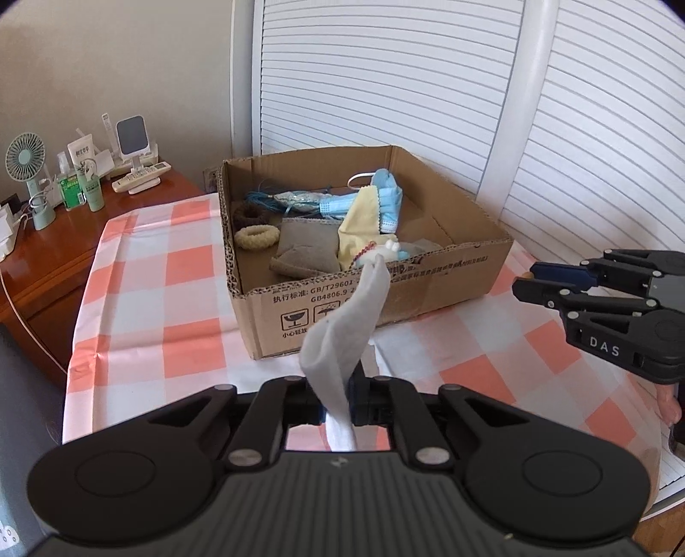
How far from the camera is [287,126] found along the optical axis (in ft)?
2.598

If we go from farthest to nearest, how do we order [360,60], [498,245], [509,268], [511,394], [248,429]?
[360,60] → [509,268] → [498,245] → [511,394] → [248,429]

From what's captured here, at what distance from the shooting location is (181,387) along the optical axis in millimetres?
218

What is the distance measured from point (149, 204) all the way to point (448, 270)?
0.526 metres

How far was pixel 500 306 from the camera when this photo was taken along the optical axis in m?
0.305

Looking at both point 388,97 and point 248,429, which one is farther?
point 388,97

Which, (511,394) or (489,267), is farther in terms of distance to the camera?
(489,267)

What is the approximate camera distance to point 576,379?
23.7 centimetres

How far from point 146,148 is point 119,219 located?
0.257 meters

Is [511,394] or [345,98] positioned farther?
[345,98]

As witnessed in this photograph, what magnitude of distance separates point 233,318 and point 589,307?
0.894 feet

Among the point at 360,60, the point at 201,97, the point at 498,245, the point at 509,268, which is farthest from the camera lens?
the point at 201,97

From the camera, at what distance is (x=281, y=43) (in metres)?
0.646

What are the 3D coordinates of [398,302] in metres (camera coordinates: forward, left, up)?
(0.254, -0.049, -0.013)

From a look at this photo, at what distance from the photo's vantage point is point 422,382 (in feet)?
0.775

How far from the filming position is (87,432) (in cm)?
17.0

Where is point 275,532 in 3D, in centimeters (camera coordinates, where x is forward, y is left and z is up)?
(3.8, 1.0, -3.9)

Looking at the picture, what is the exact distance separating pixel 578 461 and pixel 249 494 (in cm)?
6.7

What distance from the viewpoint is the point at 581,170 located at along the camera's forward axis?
328 mm

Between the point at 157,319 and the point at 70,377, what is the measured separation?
108 millimetres

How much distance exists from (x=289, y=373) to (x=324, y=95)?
656 millimetres

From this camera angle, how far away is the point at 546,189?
15.09 inches

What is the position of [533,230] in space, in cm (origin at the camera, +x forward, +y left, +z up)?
(43.1, -30.7, 8.8)
